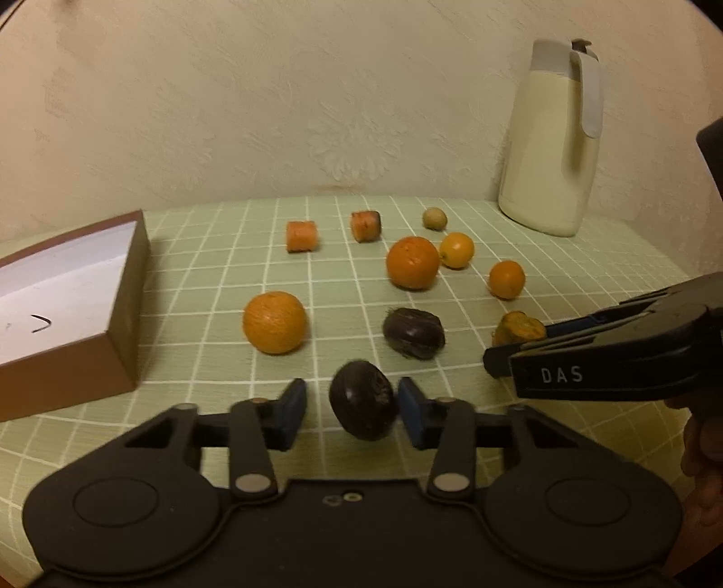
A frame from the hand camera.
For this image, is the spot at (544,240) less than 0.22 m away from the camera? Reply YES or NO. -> NO
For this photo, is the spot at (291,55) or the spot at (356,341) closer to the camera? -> spot at (356,341)
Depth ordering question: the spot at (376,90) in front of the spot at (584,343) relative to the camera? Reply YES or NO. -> NO
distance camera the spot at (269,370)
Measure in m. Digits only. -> 0.196
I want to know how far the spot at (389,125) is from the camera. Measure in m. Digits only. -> 0.421
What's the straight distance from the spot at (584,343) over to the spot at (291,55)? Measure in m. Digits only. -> 0.448
